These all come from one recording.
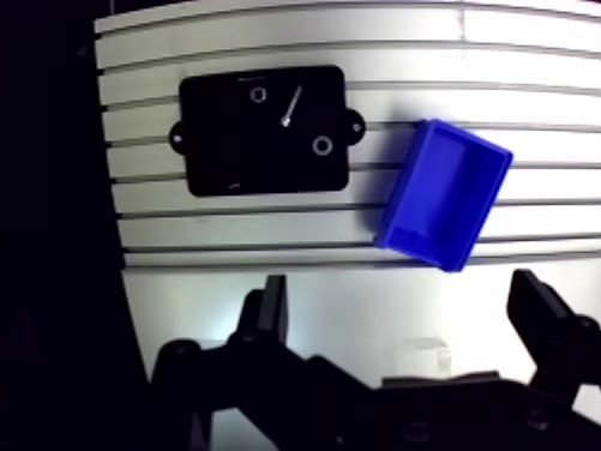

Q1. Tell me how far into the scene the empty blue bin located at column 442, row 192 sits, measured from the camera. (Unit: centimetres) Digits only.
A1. 55.7

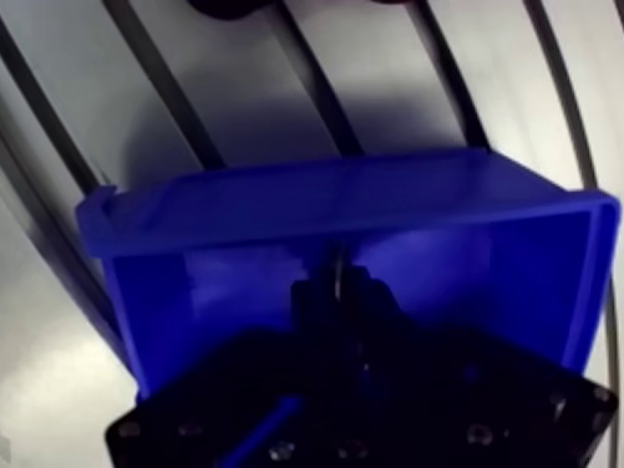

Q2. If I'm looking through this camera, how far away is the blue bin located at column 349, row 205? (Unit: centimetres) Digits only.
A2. 12.8

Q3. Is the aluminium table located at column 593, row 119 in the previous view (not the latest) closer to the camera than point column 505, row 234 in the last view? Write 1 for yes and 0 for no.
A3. 0

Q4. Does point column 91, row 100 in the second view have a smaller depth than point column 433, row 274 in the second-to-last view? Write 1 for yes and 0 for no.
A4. 1

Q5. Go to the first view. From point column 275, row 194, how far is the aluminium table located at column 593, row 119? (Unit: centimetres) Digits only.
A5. 43.2

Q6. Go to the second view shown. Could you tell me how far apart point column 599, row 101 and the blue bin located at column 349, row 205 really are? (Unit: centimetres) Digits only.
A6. 14.6

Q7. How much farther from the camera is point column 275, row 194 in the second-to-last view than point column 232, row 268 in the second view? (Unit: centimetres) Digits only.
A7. 36.9

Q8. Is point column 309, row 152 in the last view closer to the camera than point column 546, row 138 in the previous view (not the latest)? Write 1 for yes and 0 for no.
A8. 1

